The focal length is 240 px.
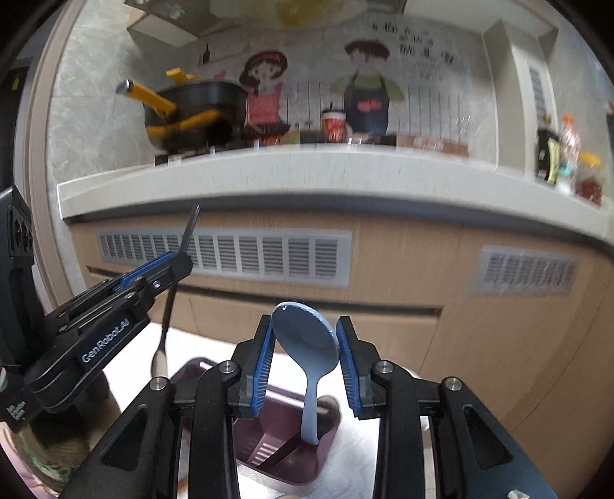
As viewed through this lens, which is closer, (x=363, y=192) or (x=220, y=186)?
(x=363, y=192)

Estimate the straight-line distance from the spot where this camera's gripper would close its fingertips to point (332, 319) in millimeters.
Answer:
242

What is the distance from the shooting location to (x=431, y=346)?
34.5 centimetres

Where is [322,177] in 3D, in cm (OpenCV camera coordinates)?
(1.9, -9.6, 25.9)

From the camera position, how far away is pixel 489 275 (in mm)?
280

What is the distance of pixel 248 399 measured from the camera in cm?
6.2

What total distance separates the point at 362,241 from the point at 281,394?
211mm

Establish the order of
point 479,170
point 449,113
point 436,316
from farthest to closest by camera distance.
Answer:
point 449,113 > point 436,316 > point 479,170

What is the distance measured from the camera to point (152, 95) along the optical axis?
312 mm

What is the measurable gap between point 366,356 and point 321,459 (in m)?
0.146

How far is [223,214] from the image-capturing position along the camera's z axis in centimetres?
32.9

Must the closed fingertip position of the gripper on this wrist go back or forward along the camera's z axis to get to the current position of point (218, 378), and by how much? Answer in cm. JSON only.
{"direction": "back", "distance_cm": 6.2}

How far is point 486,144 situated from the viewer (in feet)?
2.046

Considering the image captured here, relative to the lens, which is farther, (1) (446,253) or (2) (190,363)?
(1) (446,253)

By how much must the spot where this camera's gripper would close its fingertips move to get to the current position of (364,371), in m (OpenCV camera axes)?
(0.019, 0.001, -0.057)

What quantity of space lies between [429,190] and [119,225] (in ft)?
1.831

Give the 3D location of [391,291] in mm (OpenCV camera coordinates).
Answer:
(123, 45, 323)

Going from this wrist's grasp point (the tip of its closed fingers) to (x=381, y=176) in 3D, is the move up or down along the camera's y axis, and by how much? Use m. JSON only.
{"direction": "up", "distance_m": 0.131}

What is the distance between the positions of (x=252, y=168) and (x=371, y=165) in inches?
5.58

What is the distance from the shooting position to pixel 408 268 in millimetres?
305

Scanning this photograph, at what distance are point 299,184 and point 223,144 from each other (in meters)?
0.438

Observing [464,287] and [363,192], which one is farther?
[464,287]

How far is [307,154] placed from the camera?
252 millimetres

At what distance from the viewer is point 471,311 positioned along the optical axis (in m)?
0.308

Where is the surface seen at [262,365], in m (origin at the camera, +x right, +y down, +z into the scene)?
(-0.016, 0.039, 0.080)

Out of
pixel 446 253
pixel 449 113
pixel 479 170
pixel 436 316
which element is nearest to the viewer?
pixel 479 170

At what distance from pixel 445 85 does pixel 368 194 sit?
789mm
